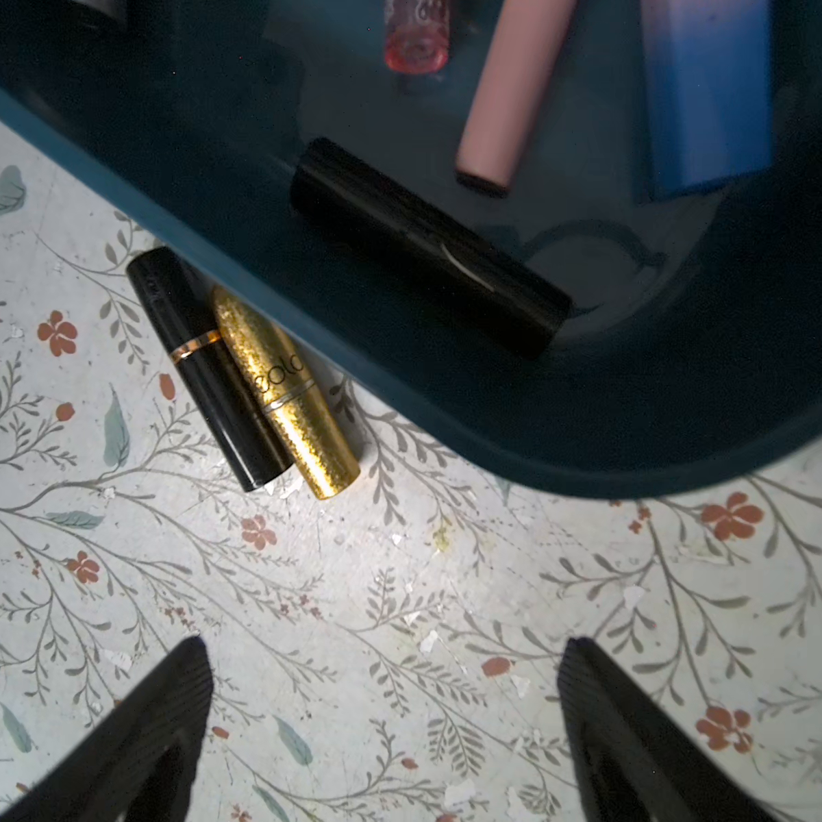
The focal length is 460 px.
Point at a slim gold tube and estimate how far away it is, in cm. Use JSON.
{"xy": [272, 366], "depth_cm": 14.3}
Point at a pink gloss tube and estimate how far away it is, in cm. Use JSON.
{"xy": [529, 32], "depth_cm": 10.7}
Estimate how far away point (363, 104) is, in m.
0.13
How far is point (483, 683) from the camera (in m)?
0.18
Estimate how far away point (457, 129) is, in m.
0.13
